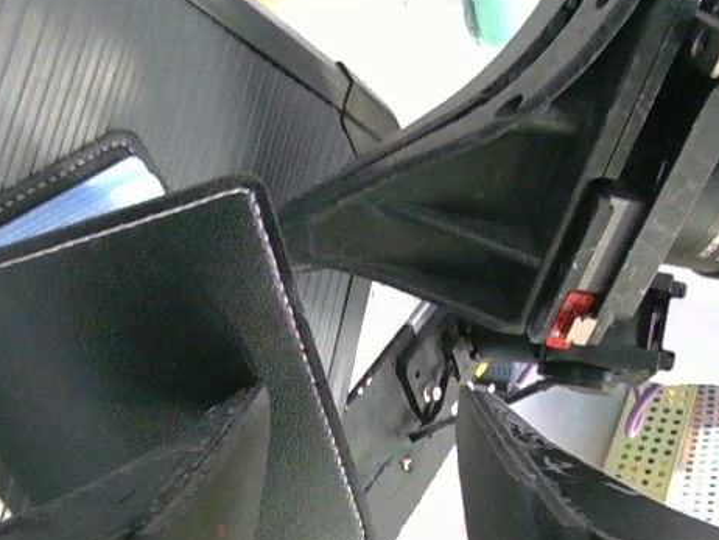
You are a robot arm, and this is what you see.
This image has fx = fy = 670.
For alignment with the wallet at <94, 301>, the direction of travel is left.
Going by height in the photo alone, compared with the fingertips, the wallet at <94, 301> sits higher.
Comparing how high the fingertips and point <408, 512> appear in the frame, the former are higher.
